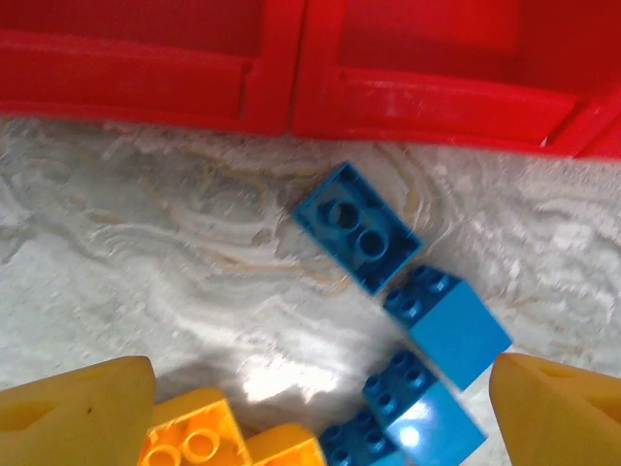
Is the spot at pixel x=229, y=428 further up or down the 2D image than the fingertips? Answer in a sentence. In the 2D image, the spot at pixel x=229, y=428 appears further down.
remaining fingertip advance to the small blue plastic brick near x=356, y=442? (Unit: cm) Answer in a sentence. Counting only the direction the gripper points, the small blue plastic brick near x=356, y=442 is ahead of the jaw tips by 4.4 centimeters.
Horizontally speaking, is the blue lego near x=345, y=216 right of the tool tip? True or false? True
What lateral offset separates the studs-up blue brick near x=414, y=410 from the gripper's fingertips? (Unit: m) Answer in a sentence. To be in line with the studs-up blue brick near x=414, y=410, the fingertips should slide 0.039 meters to the right.
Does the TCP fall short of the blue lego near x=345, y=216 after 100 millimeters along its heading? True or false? False
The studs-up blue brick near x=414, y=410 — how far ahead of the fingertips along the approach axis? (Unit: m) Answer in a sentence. Measured along the approach axis, the fingertips are short of the studs-up blue brick near x=414, y=410 by 0.041 meters.
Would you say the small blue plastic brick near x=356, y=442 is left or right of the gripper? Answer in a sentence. Relative to my fingers, the small blue plastic brick near x=356, y=442 is on my right.
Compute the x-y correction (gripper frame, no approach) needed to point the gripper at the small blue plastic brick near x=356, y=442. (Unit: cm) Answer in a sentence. In gripper coordinates, pointing the fingers straight at the small blue plastic brick near x=356, y=442 calls for a shift of 1.7 centimeters to the right and 8.5 centimeters down.
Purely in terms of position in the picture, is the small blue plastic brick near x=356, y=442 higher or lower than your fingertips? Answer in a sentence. In the picture, the small blue plastic brick near x=356, y=442 appears lower than the fingertips.
